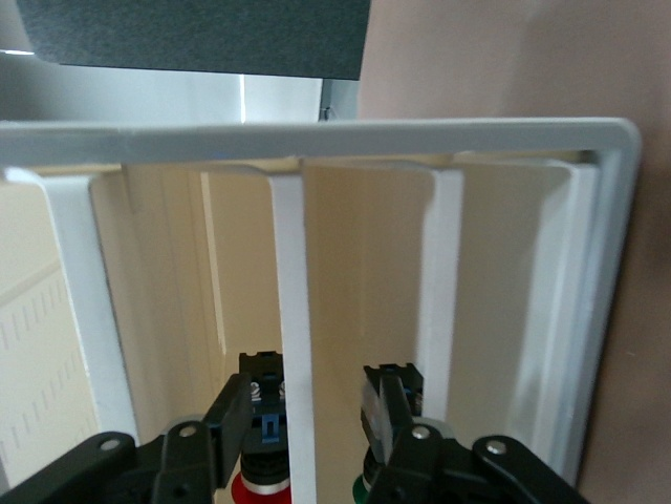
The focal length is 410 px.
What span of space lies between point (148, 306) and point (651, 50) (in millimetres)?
244

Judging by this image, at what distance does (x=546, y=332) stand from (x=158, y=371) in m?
0.193

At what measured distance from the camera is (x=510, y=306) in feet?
0.806

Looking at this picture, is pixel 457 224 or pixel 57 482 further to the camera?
pixel 457 224

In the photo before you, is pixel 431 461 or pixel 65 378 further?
pixel 65 378

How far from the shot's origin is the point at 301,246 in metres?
0.150

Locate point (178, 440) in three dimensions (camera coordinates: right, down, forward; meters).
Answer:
(-0.044, 0.051, 0.112)

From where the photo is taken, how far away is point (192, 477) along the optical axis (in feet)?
0.295

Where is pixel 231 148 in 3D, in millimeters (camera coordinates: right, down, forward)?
(-36, -36, 136)

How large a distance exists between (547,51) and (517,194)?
0.290 feet

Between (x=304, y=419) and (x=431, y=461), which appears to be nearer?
(x=431, y=461)

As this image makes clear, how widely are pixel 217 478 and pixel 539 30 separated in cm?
28.3

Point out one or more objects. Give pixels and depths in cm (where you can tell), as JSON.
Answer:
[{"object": "green-capped switch", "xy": [364, 489]}, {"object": "red-capped button", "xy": [259, 486], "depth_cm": 21.7}]

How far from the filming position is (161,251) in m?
0.203

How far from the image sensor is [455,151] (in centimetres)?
15.6

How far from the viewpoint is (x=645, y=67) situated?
18.1 centimetres

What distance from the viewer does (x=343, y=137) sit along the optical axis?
14.4 cm

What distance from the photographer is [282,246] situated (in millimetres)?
149
